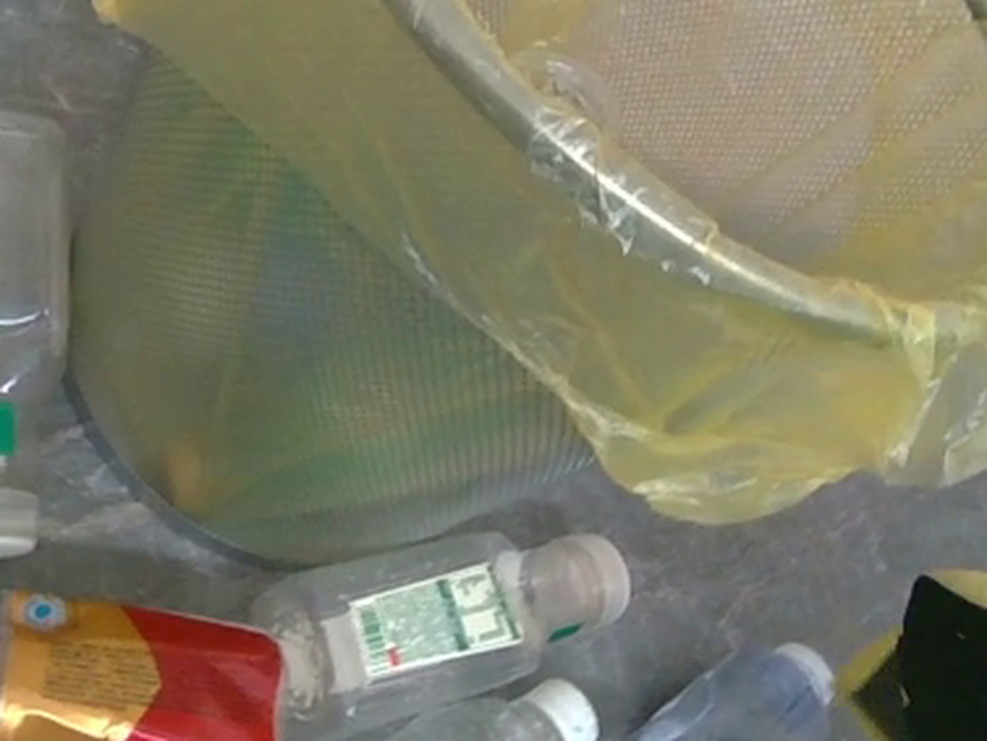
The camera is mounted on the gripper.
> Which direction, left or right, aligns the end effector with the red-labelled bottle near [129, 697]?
left
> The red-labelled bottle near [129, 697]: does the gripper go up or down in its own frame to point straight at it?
down
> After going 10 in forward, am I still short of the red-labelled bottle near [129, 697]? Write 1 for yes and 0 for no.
0
